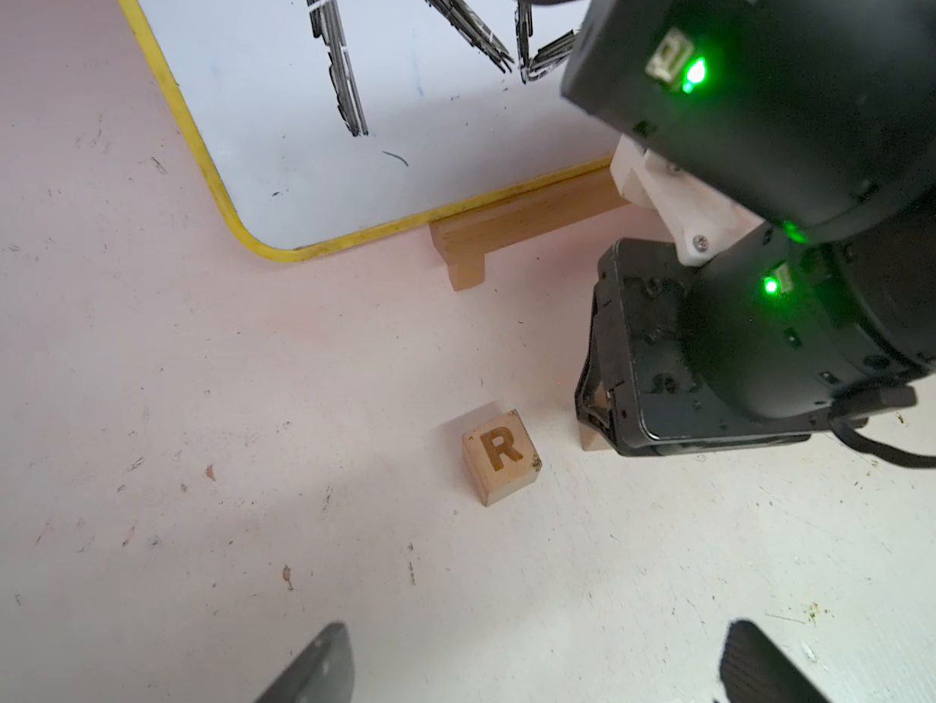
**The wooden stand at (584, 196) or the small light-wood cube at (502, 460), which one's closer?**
the small light-wood cube

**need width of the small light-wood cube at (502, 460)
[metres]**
roughly 0.031 metres

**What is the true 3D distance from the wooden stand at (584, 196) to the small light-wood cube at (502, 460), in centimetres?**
roughly 14.1 centimetres

